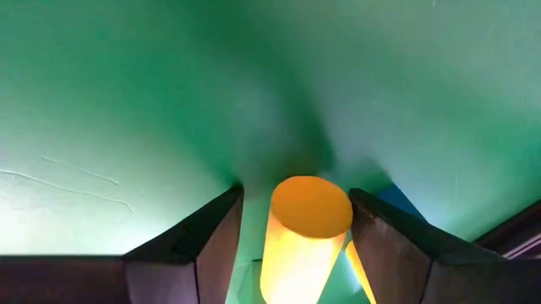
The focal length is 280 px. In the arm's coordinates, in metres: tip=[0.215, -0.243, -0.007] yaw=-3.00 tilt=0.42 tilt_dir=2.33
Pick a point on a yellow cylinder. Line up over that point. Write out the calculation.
Yellow cylinder: at (310, 214)
Going straight down, the gripper lands at: (297, 202)
Error right in the image ≈ -0.002 m
Error up in the image ≈ 0.010 m (measured in the arm's xy plane; from this camera angle, the point appears below the landing spot)
Image right, in the arm's axes = (cos(yaw), sin(yaw)) = (cos(-3.00), sin(-3.00)) = (-0.990, -0.141)
Image up, in the arm's axes = (-sin(yaw), cos(yaw)) = (0.141, -0.990)
Move = error right · image right + error up · image up = -0.002 · (-0.990, -0.141) + 0.010 · (0.141, -0.990) = (0.003, -0.010) m
New position = tip + move = (0.215, -0.243) + (0.003, -0.010) = (0.218, -0.253) m
Length of the move = √(0.003² + (-0.010)²) = 0.010 m
Lined up before the move (within 0.02 m)? 0.010 < 0.02, so yes
